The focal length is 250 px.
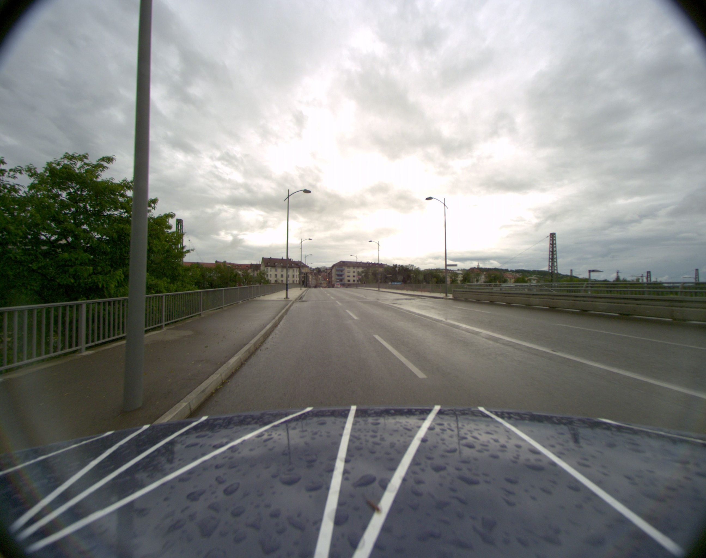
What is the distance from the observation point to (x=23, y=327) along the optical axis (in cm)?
551

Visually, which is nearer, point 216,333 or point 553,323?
point 216,333

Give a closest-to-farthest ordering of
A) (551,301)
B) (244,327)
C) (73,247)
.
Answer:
(73,247) → (244,327) → (551,301)

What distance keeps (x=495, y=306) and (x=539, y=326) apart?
642 centimetres

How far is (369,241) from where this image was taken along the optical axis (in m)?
43.8

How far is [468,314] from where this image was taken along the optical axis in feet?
36.5

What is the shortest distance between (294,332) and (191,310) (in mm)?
4019

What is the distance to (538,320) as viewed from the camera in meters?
9.34

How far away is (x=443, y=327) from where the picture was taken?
824 cm

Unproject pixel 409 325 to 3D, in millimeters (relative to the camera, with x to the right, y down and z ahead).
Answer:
(1956, 1545, 8849)

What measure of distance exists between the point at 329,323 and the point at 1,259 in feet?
26.1

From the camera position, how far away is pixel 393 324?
29.4ft

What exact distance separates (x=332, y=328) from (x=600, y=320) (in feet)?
32.2

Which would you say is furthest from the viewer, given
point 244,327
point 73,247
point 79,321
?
point 244,327

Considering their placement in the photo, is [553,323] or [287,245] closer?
[553,323]

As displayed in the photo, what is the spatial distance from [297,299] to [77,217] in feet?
49.0

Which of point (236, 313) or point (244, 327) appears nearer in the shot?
point (244, 327)

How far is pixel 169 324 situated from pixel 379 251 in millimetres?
38274

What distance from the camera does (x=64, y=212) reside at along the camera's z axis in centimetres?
584

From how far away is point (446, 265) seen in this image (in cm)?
2152

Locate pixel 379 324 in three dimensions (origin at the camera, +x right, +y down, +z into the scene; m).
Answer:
(0.94, 1.58, 9.17)

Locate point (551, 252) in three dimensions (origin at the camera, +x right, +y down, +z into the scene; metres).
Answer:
(24.49, -3.56, 30.79)

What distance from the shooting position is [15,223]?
515 centimetres
